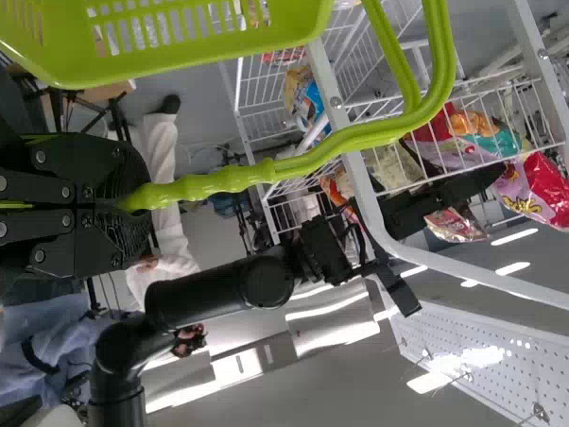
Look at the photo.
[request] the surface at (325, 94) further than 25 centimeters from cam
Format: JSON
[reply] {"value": true}
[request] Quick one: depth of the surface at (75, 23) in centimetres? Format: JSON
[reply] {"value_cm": 29.3}
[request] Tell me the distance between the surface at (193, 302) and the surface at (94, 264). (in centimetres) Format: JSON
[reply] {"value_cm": 32.4}
